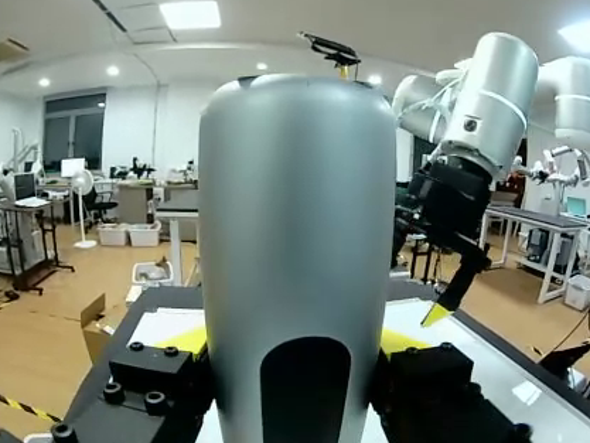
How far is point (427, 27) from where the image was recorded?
247.1 cm

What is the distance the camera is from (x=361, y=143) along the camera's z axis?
7.0 cm

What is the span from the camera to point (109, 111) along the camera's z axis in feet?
14.786

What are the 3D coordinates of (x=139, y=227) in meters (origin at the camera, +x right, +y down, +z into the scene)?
(-1.943, 0.074, 3.387)

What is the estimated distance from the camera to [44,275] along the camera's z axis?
2048 millimetres

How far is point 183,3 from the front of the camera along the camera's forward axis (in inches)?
83.34

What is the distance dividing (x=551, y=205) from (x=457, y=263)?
8.614 ft

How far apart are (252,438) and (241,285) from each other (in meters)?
0.055

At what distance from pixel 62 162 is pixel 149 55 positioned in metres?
2.830

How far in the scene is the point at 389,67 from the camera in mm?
3767

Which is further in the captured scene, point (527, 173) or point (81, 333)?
point (527, 173)

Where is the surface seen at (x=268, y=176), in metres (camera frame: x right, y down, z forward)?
(-0.006, -0.010, 0.068)

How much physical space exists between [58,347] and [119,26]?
3.146 m

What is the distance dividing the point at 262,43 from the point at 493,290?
12.760ft

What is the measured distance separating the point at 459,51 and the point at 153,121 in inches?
194.08

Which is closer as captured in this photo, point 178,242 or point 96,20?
point 178,242

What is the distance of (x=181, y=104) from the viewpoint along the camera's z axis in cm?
461.1

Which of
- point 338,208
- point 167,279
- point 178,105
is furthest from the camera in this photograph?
point 178,105

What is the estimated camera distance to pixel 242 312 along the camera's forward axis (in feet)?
0.243

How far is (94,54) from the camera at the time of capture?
288.6 cm

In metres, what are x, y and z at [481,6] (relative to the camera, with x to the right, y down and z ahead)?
(1.683, -1.932, 1.766)

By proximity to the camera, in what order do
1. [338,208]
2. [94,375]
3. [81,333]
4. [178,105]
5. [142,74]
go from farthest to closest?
[178,105], [142,74], [81,333], [94,375], [338,208]

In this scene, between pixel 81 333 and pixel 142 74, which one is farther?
pixel 142 74
